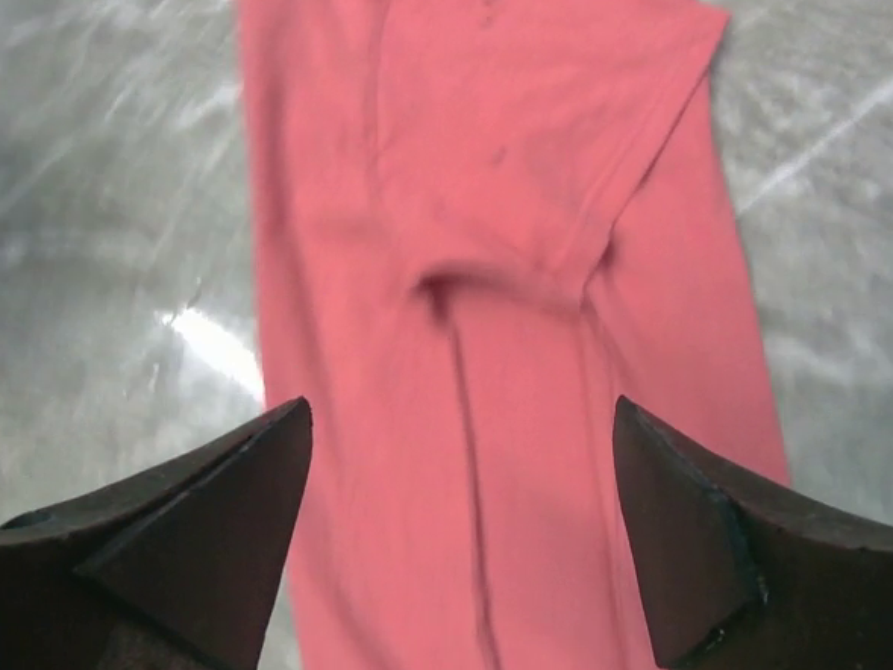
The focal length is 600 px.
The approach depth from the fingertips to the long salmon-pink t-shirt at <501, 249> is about 161 mm.
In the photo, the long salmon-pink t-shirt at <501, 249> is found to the right of the gripper.
